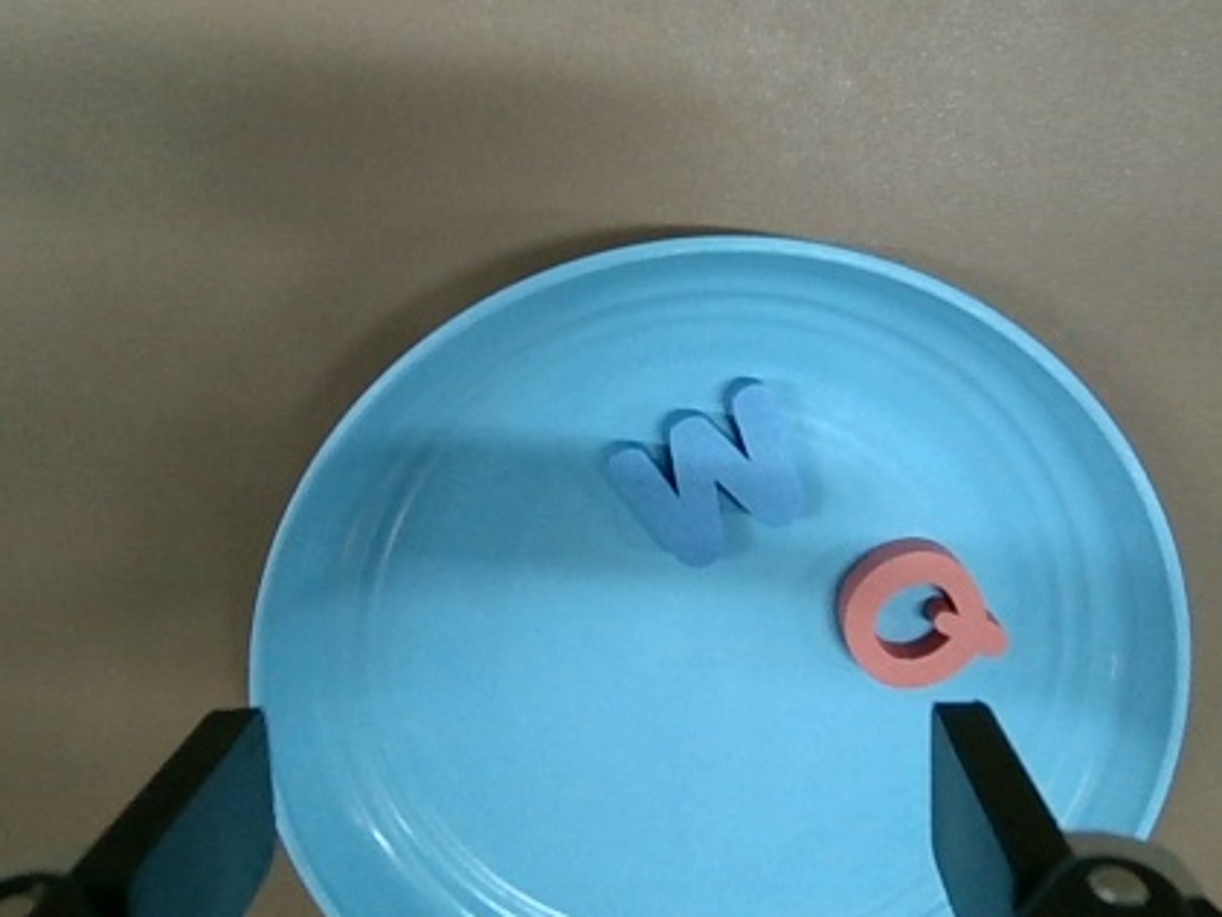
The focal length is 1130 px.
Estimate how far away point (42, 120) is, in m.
0.231
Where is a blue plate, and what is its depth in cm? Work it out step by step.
Position in the image: (590, 770)
Endpoints: (256, 621), (1185, 621)
Span in the image = 1185 - 256 = 929 px
Physical span ≈ 19.3 cm
Depth = focal length * physical span / span in the image = 1130 * 19.3 / 929 = 23.5 cm
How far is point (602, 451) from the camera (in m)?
0.244
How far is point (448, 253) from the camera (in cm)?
24.0
